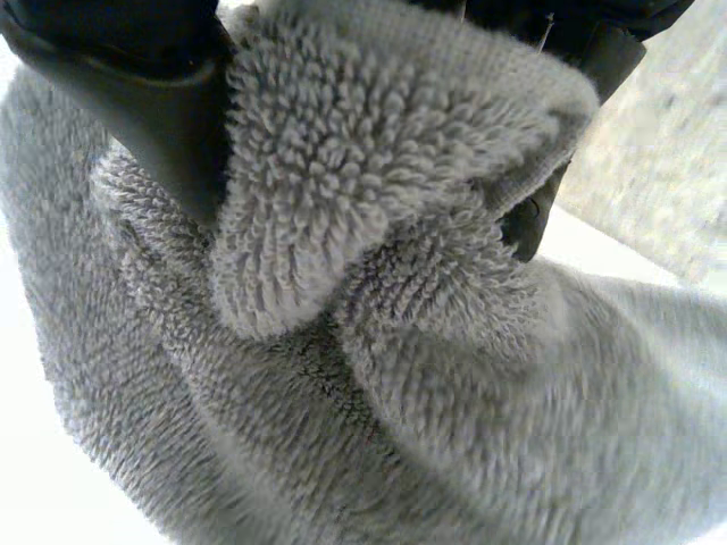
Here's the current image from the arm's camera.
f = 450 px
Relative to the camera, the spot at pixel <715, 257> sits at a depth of 45.7 centimetres.
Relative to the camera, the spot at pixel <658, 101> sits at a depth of 46.2 centimetres.
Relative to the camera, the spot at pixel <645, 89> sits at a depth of 46.7 centimetres.
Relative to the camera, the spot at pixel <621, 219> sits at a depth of 50.5 centimetres.
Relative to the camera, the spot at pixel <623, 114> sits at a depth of 48.5 centimetres.
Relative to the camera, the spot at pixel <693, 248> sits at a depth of 46.7 centimetres.
